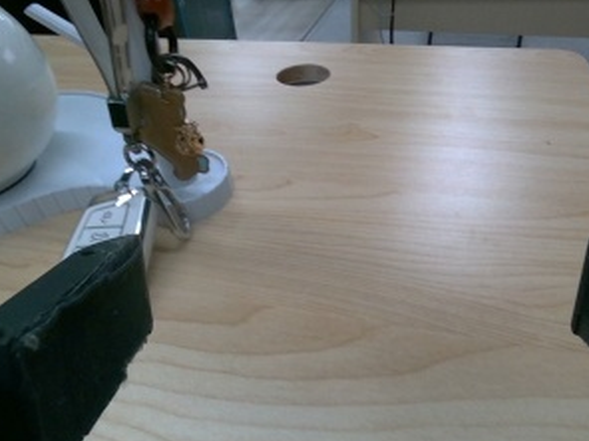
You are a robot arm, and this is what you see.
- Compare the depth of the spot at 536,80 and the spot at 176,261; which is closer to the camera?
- Pretty sure it's the spot at 176,261.
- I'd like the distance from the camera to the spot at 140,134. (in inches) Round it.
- Maybe 8 inches.
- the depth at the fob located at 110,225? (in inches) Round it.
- The fob located at 110,225 sits about 8 inches away.
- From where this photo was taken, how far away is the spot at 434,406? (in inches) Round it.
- It's 6 inches away.
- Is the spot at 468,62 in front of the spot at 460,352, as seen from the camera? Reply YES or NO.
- NO.
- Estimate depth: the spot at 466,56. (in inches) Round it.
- Estimated at 16 inches.
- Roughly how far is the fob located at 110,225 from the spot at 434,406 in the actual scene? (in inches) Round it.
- I'd say 6 inches.
